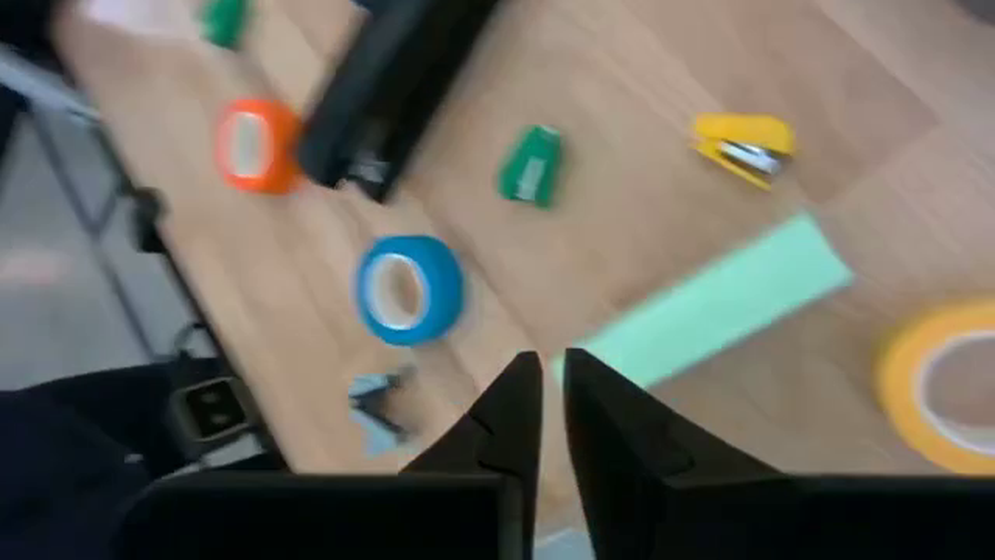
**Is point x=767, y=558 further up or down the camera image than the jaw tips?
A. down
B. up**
A

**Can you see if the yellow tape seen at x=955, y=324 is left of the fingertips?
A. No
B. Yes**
A

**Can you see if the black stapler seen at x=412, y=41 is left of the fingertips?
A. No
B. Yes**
B

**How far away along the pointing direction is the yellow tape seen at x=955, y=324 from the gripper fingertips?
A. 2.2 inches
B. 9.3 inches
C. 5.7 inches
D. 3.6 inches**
A

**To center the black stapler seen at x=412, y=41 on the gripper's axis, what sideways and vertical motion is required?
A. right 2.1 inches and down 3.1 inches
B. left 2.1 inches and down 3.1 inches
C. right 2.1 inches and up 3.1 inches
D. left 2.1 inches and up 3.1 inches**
D

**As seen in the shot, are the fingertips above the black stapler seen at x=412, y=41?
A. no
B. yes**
A

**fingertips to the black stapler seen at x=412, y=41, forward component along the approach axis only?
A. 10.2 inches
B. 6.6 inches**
B

